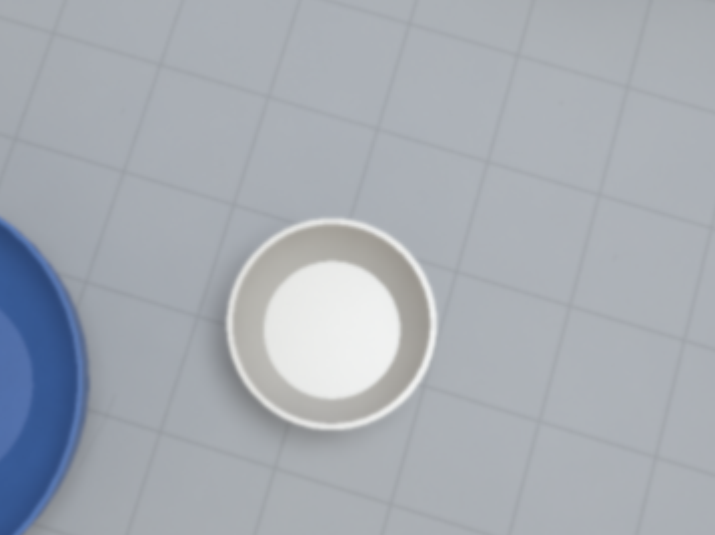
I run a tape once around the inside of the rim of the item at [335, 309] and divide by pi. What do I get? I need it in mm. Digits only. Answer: 50
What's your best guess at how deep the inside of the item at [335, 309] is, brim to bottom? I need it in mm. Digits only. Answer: 37
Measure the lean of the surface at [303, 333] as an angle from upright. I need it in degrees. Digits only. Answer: 90
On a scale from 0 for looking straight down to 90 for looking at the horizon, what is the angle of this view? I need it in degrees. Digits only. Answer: 6
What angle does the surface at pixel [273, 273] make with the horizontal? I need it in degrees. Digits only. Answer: 78
